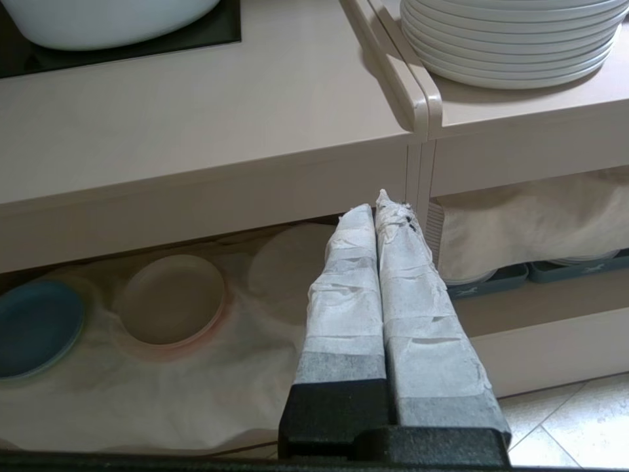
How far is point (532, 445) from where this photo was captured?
0.98m

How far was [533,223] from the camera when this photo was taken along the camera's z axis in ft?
2.23

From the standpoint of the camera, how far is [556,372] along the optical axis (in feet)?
3.15

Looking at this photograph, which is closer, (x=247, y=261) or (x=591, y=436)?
(x=247, y=261)

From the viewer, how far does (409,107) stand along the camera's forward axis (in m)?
0.41

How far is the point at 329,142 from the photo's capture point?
0.41 meters

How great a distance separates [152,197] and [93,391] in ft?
1.66

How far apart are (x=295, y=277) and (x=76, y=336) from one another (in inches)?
16.13

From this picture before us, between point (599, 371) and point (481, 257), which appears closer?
point (481, 257)

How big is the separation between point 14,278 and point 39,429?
31.9 cm

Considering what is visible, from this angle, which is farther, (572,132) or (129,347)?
(129,347)

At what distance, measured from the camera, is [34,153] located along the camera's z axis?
0.46 m

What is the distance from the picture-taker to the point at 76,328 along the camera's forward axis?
0.79 meters

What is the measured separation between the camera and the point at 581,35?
1.258 ft

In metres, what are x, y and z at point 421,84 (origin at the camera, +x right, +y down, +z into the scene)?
(0.106, -0.150, 0.410)

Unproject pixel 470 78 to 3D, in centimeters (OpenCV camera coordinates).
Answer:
(16.3, -16.6, 43.1)

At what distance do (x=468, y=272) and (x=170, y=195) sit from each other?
1.826 ft
